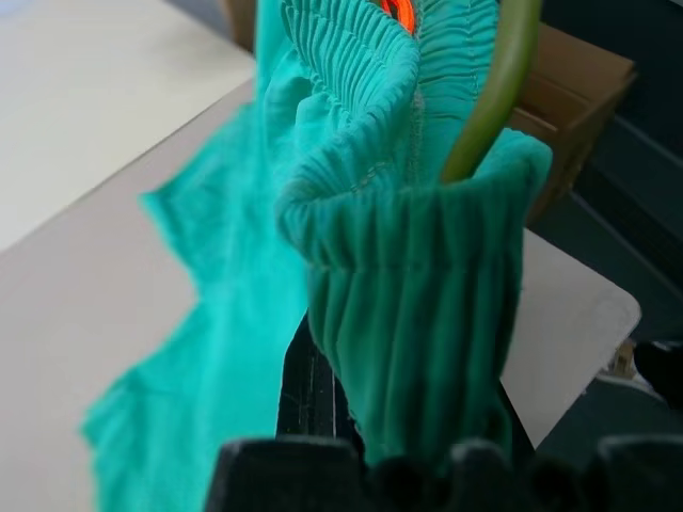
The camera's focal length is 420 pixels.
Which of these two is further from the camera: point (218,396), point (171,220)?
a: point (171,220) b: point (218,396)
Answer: a: point (171,220)
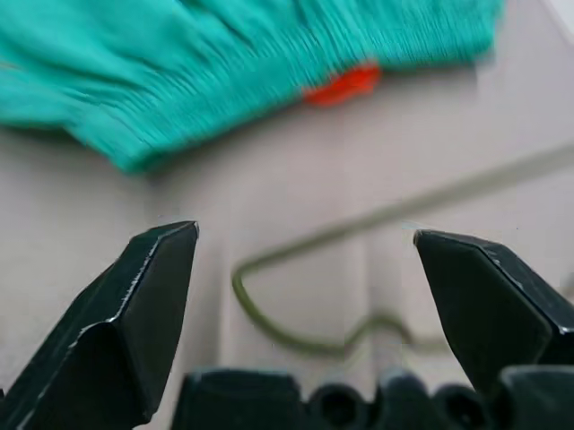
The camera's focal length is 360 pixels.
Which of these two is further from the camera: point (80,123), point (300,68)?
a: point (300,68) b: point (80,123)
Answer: a: point (300,68)
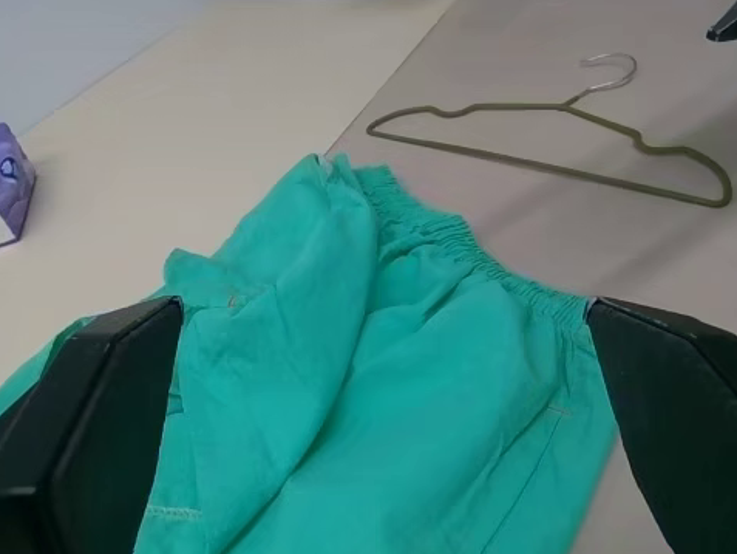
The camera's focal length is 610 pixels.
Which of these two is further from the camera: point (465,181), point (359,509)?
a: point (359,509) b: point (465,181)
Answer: b: point (465,181)
